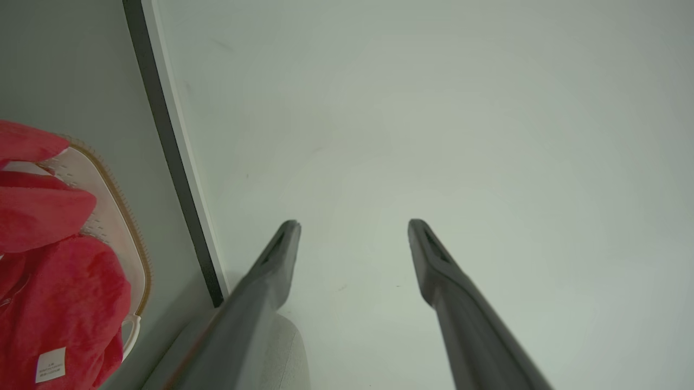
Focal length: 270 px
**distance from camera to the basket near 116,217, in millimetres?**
376 mm

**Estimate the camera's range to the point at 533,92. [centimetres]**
51.3 cm

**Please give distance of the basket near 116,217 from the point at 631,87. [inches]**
36.8 in

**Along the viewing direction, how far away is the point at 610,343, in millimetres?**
796 mm

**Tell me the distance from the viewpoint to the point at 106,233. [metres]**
0.387 m

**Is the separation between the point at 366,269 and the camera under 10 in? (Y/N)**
N

